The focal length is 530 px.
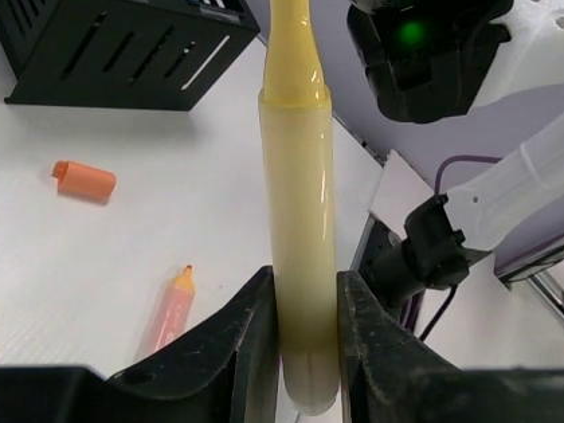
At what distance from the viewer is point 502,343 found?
770 millimetres

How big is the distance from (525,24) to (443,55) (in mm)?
65

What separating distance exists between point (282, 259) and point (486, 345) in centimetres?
71.5

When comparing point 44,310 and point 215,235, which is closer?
point 44,310

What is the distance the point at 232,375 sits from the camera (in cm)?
7.6

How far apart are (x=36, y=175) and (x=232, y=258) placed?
0.181 metres

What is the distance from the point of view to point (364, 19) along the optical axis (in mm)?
267

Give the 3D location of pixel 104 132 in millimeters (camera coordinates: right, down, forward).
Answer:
(-158, -70, 485)

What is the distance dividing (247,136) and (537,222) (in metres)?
0.518

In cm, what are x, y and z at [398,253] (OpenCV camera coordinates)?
(13.3, 4.7, 58.9)

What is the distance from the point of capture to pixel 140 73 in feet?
1.560

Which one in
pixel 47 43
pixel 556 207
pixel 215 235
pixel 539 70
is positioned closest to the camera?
pixel 539 70

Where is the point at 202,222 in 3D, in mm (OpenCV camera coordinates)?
(-74, 10, 506)

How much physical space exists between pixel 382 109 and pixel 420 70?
3.2 cm

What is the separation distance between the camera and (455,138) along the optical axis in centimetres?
81.4

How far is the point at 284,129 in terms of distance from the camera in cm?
10.0

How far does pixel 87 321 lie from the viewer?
38.4 centimetres

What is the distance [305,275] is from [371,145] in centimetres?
77.0

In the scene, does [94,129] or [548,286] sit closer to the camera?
[94,129]

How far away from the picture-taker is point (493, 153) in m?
0.807

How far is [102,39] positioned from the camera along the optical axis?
416mm

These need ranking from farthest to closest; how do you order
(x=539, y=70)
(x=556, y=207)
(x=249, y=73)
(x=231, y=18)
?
(x=556, y=207) > (x=249, y=73) > (x=231, y=18) > (x=539, y=70)

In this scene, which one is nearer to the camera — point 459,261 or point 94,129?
point 94,129
